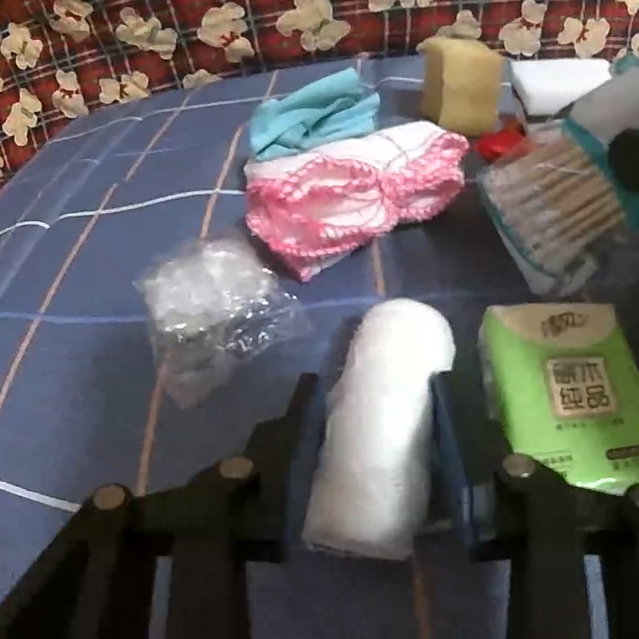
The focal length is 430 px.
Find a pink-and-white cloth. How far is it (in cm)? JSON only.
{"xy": [318, 205], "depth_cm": 16.2}
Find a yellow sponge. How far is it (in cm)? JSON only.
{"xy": [461, 90], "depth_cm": 25.9}
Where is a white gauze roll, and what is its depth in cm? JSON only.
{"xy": [368, 502], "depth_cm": 9.2}
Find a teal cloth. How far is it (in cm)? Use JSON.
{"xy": [329, 109], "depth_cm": 21.4}
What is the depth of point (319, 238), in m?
0.159
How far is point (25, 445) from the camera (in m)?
0.121
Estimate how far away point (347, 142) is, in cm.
18.3
